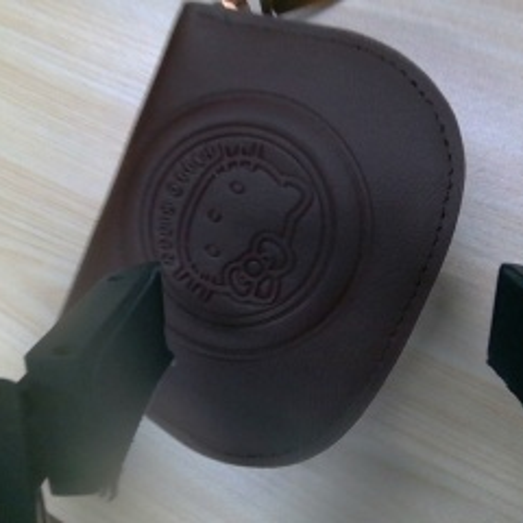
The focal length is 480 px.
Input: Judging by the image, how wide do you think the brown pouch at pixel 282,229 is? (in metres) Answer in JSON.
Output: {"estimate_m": 0.082}
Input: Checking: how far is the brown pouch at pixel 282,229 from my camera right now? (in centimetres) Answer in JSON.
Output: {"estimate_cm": 11.3}
